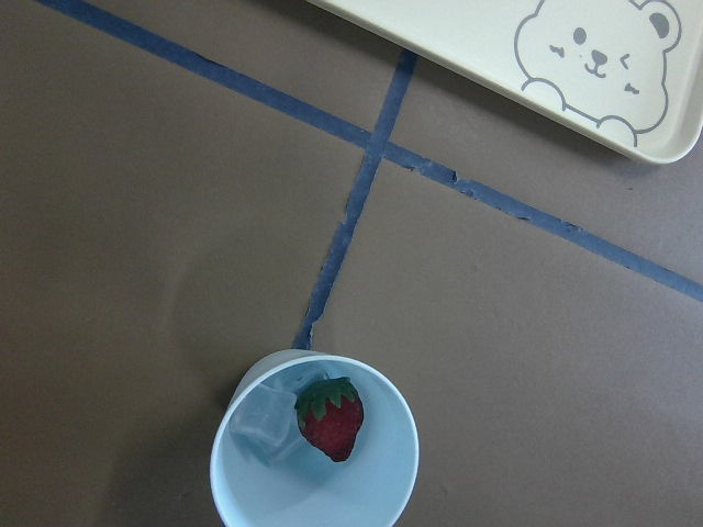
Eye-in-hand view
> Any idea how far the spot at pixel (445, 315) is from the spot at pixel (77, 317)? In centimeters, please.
About 18.7 cm
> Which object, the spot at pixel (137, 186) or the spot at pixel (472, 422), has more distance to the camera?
The spot at pixel (472, 422)
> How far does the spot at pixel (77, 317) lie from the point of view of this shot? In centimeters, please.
About 24.1 cm
